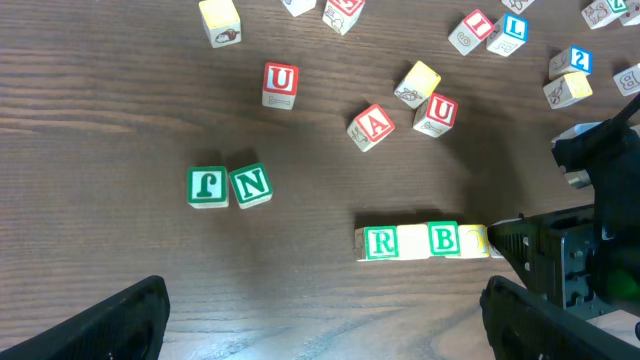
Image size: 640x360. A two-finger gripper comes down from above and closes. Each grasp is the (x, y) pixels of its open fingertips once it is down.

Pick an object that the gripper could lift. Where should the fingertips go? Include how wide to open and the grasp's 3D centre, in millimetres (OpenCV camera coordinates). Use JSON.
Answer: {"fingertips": [[355, 170], [375, 95]], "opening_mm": 84, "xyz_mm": [43, -48, 324]}

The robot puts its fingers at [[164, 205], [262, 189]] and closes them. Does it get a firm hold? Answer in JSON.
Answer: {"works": false, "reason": "finger_hits_object"}

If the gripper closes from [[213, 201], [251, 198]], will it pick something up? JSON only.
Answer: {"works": false, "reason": "too_narrow"}

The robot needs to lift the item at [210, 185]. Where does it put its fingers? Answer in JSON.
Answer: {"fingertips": [[230, 161], [234, 221]]}

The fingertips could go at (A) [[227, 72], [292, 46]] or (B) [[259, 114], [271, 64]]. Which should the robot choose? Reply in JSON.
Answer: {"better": "B", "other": "misses"}

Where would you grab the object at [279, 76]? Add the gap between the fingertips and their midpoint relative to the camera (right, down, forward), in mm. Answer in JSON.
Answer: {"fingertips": [[251, 87], [305, 95]], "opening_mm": 52, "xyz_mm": [-42, -86, 315]}

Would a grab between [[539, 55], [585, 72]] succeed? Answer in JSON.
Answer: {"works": true}

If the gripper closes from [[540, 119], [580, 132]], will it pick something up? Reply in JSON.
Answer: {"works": false, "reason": "misses"}

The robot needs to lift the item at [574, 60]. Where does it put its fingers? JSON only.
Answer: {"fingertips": [[541, 83], [576, 104]]}

